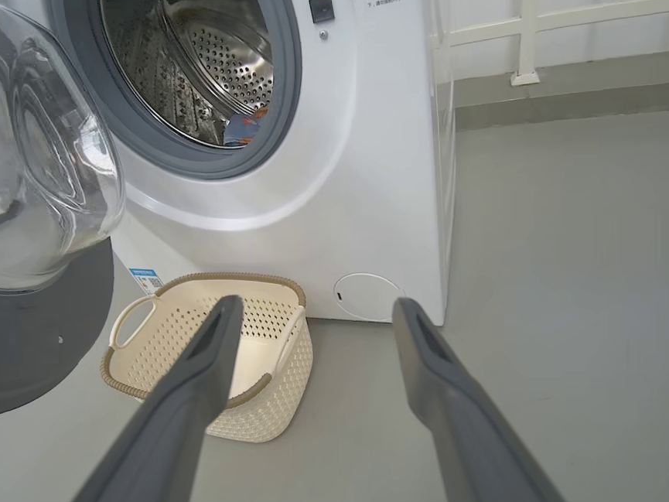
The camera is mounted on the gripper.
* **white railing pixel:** x=527, y=29
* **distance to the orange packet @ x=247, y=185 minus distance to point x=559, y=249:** not in view
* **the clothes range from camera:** 0.598 meters
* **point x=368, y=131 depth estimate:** 0.404 meters
